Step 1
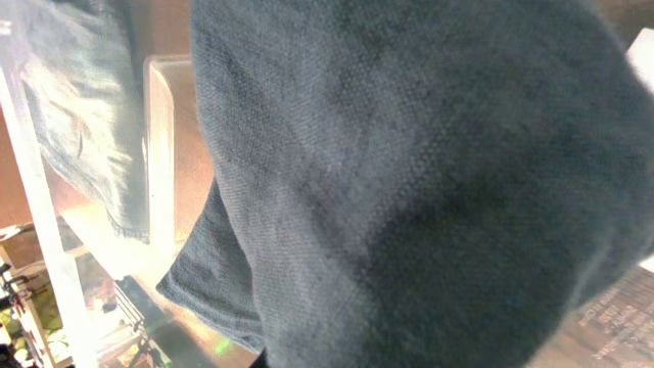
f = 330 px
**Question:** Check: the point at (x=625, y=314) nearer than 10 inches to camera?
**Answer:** yep

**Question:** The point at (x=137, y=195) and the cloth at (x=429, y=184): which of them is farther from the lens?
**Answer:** the point at (x=137, y=195)

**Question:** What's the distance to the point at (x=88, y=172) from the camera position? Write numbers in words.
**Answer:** sixteen inches

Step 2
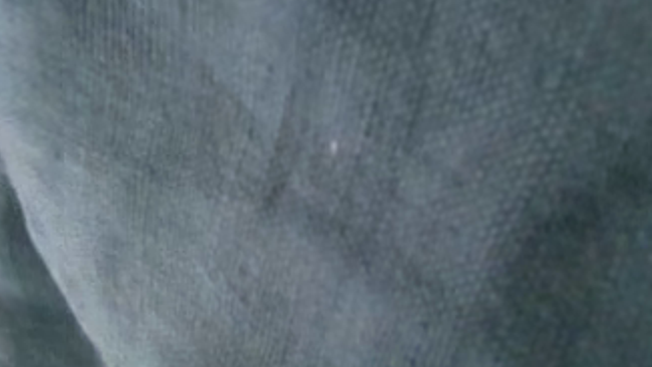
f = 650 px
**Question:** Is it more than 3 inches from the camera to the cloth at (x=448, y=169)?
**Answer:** yep

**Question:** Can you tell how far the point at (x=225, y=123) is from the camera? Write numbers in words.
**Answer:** five inches

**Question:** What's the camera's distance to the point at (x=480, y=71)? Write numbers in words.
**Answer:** four inches

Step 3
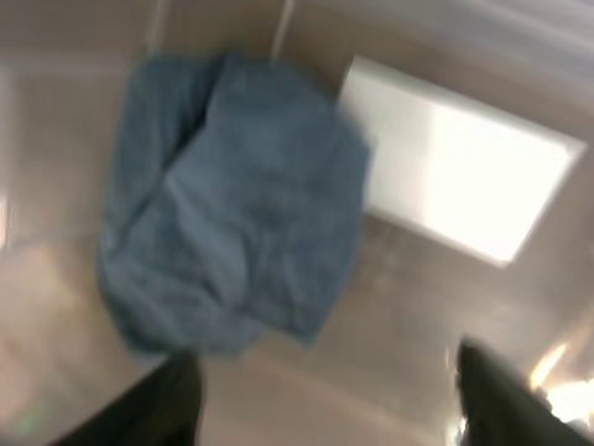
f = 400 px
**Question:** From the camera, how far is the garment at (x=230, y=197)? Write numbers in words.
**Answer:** eight inches

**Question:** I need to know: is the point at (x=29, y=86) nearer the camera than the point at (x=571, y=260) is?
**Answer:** nope

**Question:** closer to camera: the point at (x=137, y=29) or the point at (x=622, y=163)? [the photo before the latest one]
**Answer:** the point at (x=622, y=163)

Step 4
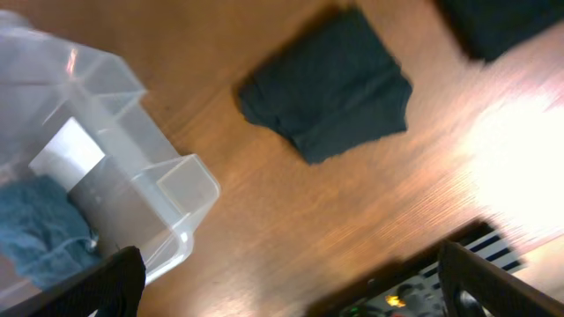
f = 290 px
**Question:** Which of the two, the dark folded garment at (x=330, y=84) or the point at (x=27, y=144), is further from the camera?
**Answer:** the point at (x=27, y=144)

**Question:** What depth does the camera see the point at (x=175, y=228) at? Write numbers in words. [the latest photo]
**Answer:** ten inches

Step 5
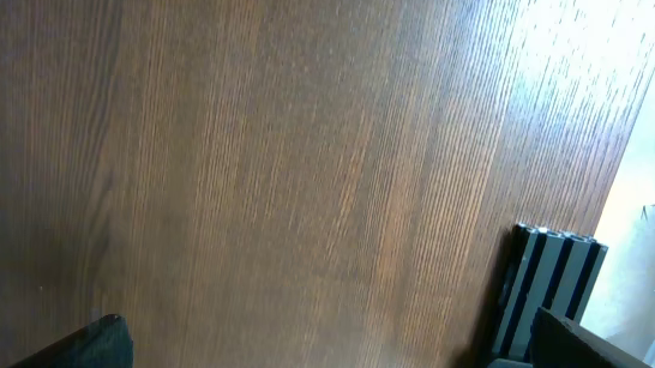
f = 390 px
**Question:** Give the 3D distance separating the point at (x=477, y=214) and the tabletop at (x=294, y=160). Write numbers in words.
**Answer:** six inches

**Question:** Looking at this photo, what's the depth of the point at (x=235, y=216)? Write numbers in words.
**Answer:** twelve inches

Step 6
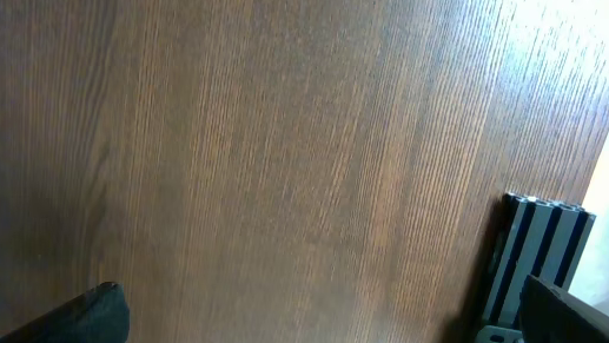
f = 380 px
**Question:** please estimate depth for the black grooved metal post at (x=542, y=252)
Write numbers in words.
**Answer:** twelve inches

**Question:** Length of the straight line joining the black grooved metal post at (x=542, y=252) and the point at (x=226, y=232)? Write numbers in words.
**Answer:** ten inches

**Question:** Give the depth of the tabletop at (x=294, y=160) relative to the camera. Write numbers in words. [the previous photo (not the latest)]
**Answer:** twelve inches

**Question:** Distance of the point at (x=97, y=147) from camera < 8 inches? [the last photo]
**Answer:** nope

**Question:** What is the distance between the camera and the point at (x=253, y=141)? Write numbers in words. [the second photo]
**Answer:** four inches

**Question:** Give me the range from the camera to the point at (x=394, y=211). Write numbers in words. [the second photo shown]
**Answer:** four inches

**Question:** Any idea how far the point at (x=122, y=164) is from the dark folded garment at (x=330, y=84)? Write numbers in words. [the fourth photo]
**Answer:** nine inches

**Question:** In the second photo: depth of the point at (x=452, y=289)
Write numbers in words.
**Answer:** four inches

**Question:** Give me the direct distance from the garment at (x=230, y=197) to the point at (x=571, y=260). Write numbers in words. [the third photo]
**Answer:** eight inches

